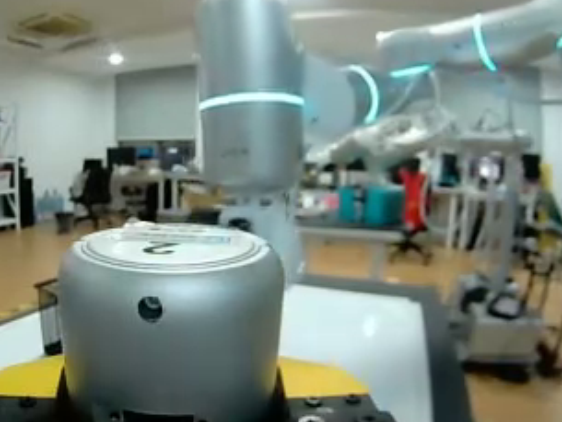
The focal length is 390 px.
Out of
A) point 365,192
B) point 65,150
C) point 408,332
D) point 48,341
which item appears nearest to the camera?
point 48,341

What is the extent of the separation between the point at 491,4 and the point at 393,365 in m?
4.008

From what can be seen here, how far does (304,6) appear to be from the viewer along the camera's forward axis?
3718 mm

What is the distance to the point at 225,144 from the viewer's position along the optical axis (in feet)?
1.109

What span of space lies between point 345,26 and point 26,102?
4387 millimetres

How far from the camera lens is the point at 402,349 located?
0.548 metres

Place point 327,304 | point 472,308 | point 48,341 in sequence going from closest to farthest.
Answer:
point 48,341 < point 327,304 < point 472,308

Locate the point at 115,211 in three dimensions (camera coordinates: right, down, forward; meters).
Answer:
(-2.476, 0.013, 5.497)

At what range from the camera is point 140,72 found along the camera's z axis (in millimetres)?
5642

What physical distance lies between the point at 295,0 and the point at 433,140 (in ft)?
9.059

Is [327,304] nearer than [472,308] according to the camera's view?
Yes

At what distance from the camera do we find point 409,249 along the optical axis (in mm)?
4302

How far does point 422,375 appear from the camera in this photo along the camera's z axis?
1.546 feet

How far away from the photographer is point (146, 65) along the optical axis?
17.898 feet

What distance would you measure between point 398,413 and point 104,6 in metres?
4.147

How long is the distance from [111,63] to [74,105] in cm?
91.7

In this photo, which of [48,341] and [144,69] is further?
[144,69]

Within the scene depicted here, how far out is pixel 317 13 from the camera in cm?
378.0

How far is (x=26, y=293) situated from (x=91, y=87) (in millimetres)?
4325

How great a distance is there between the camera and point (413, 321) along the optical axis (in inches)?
25.68

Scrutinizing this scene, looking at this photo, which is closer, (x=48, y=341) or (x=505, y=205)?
(x=48, y=341)

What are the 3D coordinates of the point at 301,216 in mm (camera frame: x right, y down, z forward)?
(97, 27, 1860)

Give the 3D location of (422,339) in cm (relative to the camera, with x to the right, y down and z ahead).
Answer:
(23.7, 20.2, 57.7)
